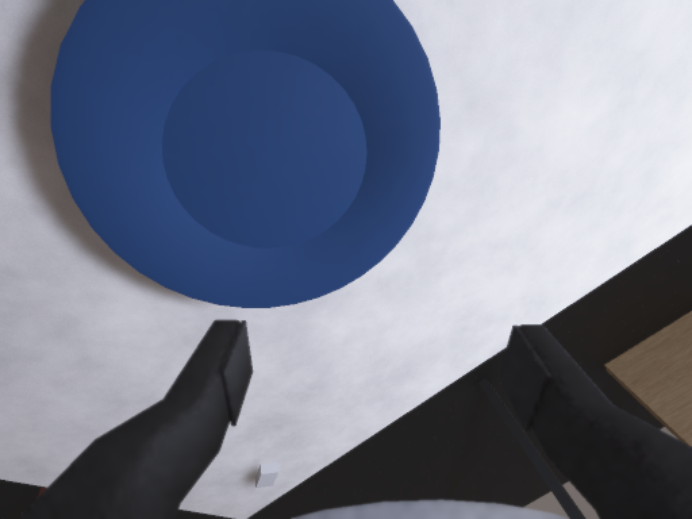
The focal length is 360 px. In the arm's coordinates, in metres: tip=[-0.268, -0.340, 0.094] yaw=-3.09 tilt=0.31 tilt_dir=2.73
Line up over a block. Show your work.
Block: at (266, 475)
Going straight down, the gripper lands at: (293, 161)
Error right in the picture ≈ -0.060 m
Error up in the picture ≈ -0.374 m
Picture right, in the arm's axes = (cos(yaw), sin(yaw)) = (cos(-3.09), sin(-3.09)) = (-0.999, -0.052)
Picture up, in the arm's axes = (-sin(yaw), cos(yaw)) = (0.052, -0.999)
Move = error right × picture right + error up × picture up = -0.060 × (-0.999, -0.052) + (-0.374) × (0.052, -0.999) = (0.040, 0.377) m
New position = tip + move = (-0.268, -0.340) + (0.040, 0.377) = (-0.228, 0.037) m
Distance to move = √(0.040² + 0.377²) = 0.379 m
Lined up already (within 0.02 m)? 0.379 ≥ 0.02, so no
